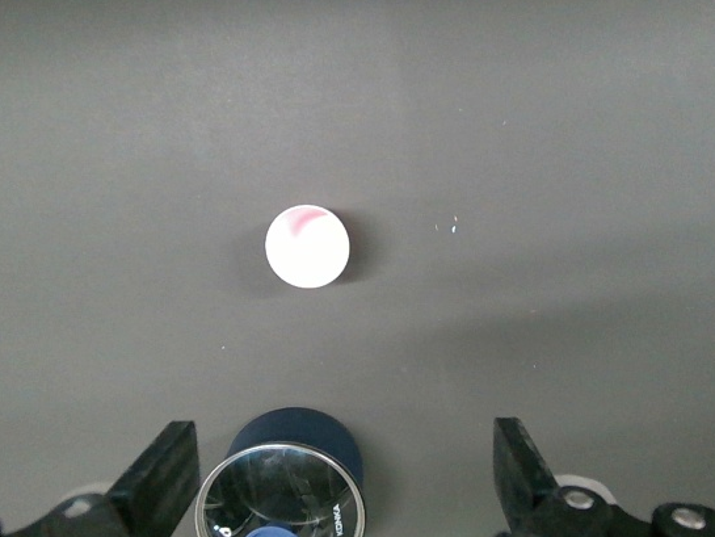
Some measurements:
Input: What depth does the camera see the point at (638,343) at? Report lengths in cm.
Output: approximately 55.9 cm
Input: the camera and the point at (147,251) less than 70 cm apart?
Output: yes
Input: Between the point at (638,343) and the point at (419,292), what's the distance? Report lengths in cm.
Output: approximately 25.6 cm
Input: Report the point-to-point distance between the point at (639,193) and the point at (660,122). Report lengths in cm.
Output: approximately 7.5 cm
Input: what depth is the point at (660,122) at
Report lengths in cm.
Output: approximately 50.7 cm
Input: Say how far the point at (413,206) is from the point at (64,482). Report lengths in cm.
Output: approximately 52.3 cm
